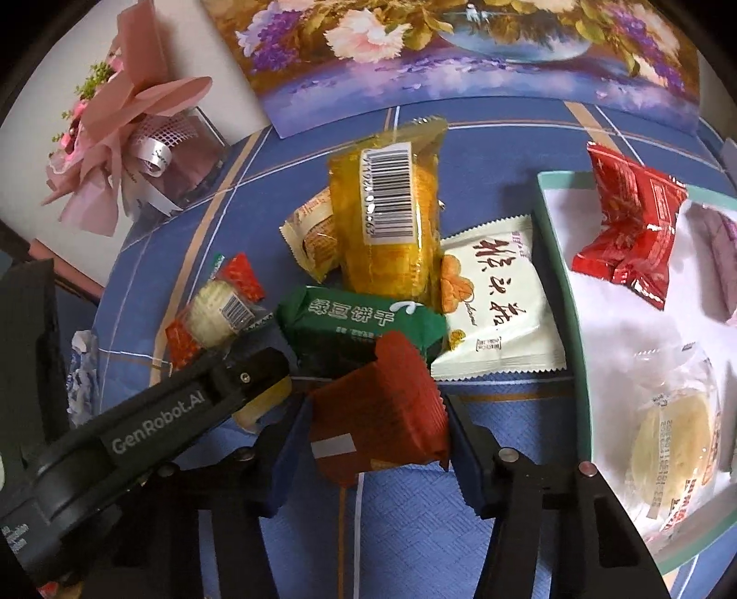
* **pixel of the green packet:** 359,323
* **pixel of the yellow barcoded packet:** 387,221
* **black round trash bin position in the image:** No black round trash bin in this image
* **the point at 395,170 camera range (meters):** 0.114
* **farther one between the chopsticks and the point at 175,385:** Not found
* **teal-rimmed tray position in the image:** 559,258
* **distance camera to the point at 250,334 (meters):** 0.194
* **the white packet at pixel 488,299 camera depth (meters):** 0.128
